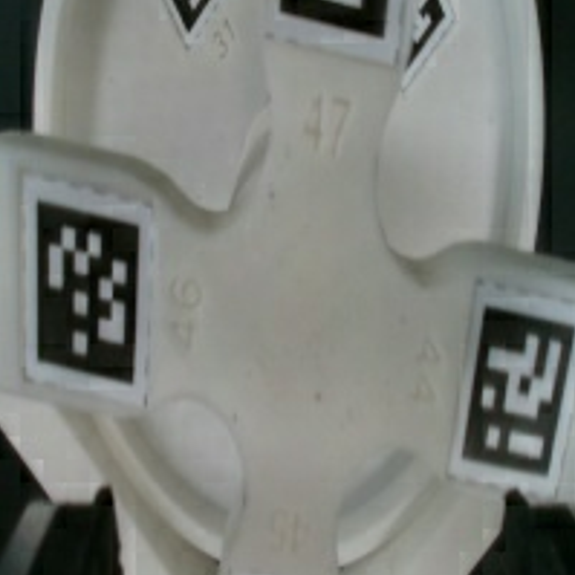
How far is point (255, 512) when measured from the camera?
0.327ft

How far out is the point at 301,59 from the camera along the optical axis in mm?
86

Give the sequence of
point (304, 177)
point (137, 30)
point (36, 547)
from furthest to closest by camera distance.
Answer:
point (137, 30), point (304, 177), point (36, 547)

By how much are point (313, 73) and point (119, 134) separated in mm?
130

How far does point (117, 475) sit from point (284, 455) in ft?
0.439

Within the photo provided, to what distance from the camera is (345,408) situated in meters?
0.096

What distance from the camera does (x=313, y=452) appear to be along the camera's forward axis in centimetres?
9.8

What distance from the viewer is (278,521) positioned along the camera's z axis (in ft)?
0.329

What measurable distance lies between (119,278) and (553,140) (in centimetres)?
18.9

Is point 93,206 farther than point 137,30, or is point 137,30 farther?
point 137,30

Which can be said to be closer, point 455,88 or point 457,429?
point 457,429

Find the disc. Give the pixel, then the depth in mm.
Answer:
[486, 148], 198 mm

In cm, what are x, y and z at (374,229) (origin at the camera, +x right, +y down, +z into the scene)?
(1.7, -0.6, 9.0)

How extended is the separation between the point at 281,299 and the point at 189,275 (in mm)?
19

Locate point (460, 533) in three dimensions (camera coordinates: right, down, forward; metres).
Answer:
(0.076, 0.060, 0.201)

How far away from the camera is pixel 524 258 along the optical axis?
97mm

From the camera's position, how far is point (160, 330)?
9.4cm

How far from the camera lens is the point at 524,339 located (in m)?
0.096
